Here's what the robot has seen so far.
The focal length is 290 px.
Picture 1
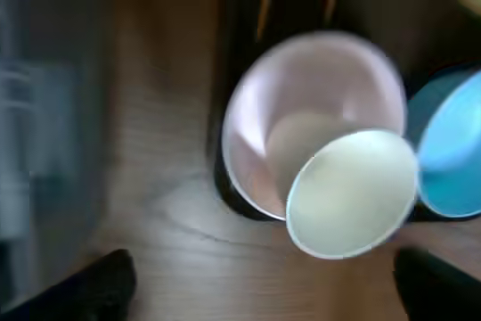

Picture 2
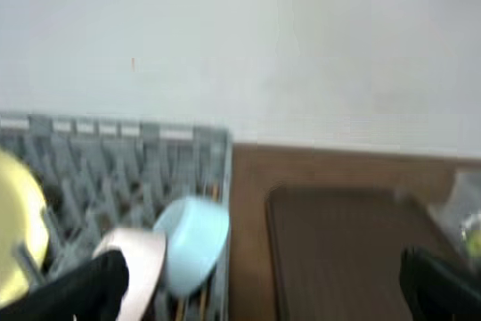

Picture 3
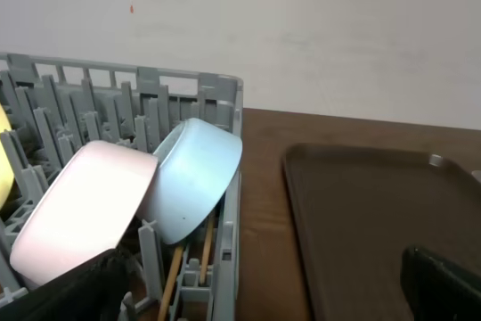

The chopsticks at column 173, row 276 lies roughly 6.7 in from the fingertips.
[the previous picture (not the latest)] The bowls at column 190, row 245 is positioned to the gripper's left.
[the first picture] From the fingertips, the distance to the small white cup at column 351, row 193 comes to 2.8 in.
